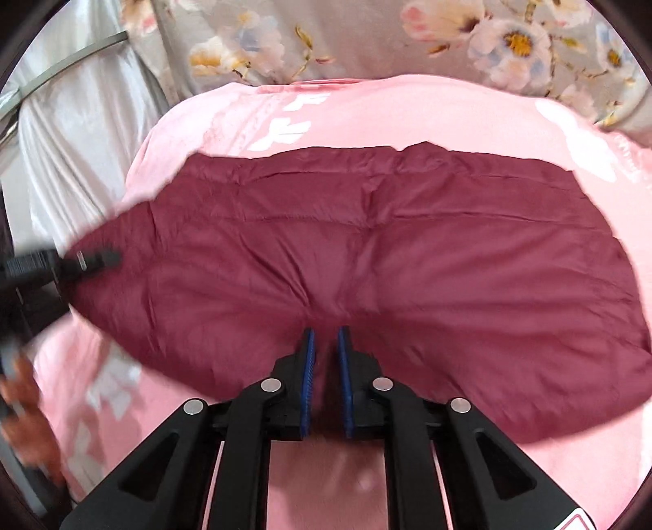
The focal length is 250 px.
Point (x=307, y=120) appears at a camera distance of 40.9 centimeters.
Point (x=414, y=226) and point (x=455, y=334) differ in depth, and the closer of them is point (x=455, y=334).
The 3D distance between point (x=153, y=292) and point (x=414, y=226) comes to 20.4 centimeters.
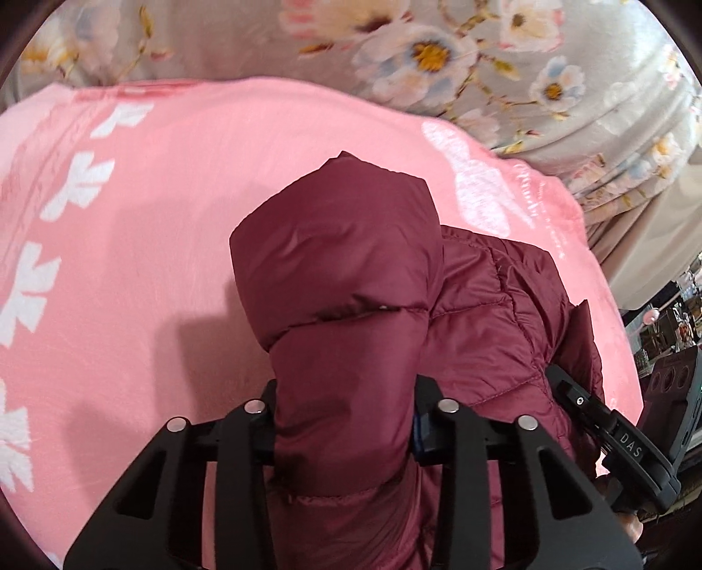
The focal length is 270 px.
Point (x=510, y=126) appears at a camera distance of 45.8 centimeters.
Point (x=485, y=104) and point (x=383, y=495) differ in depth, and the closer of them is point (x=383, y=495).
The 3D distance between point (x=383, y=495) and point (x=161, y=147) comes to 38.3 centimeters.
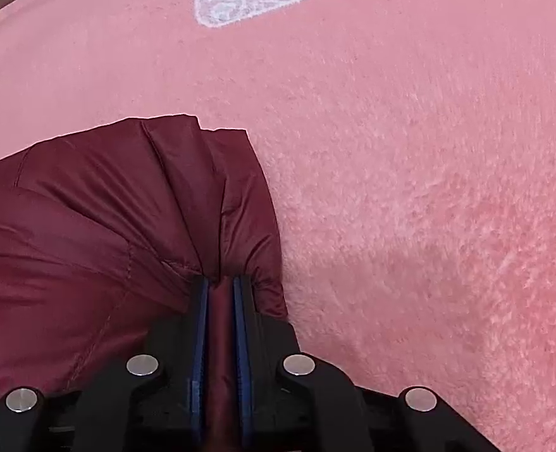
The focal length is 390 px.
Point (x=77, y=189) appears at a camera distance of 11.9 centimeters.
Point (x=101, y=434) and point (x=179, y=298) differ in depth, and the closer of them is point (x=101, y=434).
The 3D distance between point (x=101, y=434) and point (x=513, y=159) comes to 15.1 centimeters.
